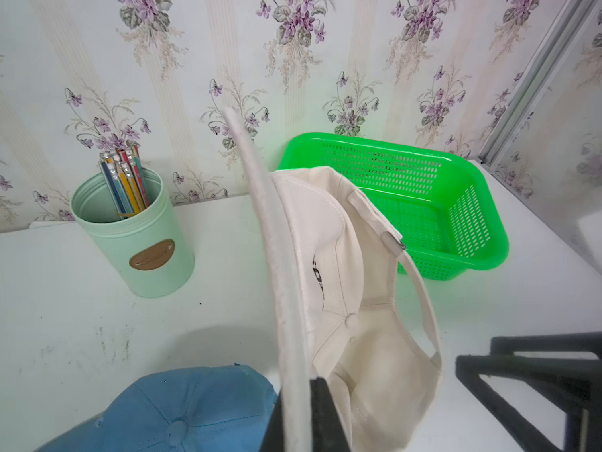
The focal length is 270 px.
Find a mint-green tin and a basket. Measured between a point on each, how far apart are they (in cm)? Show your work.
Mint-green tin: pixel (141, 243), depth ≈ 33.9 cm
Basket: pixel (425, 188), depth ≈ 57.9 cm
Difference across the image ≈ 47.3 cm
Depth difference = 57.9 - 33.9 = 24.0 cm
Total distance = √(difference across the image² + depth difference²) = √(47.3² + 24.0²) = 53.0 cm
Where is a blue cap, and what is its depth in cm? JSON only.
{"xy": [182, 427], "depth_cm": 22.3}
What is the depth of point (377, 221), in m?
0.214
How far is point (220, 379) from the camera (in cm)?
26.6
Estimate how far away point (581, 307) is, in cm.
45.6
